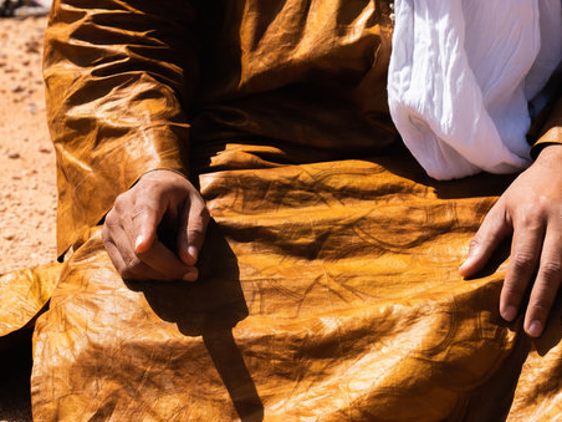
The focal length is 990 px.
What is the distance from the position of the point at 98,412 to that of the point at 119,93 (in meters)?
0.75

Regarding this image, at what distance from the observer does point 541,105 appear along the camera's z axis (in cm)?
225

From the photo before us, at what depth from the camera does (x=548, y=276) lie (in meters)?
1.88

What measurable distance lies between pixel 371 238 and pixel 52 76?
879 mm

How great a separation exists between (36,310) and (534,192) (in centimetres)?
124

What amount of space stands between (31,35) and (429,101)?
415 cm

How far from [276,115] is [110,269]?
551mm

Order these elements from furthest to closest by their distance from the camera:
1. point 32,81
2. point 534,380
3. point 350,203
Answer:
point 32,81 → point 350,203 → point 534,380

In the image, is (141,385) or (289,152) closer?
(141,385)

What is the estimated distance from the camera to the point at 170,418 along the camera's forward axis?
1908 millimetres

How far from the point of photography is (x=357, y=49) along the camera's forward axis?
2171 millimetres

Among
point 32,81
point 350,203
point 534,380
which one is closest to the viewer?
point 534,380

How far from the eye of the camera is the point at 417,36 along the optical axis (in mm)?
2101

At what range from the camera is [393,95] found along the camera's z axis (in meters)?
2.12

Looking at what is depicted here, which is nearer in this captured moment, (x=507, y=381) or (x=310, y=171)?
(x=507, y=381)

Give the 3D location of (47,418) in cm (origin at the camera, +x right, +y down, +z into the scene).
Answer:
(-46, 41, 195)

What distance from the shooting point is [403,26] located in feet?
6.94

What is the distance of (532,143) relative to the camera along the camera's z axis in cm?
218

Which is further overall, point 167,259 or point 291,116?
point 291,116

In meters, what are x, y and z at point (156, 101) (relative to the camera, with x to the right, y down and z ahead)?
(-0.29, -0.25, 2.26)

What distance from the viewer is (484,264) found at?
1.97m

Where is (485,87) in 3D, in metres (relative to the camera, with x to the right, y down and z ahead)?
(0.44, -0.26, 2.13)

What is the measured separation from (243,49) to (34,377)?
88cm
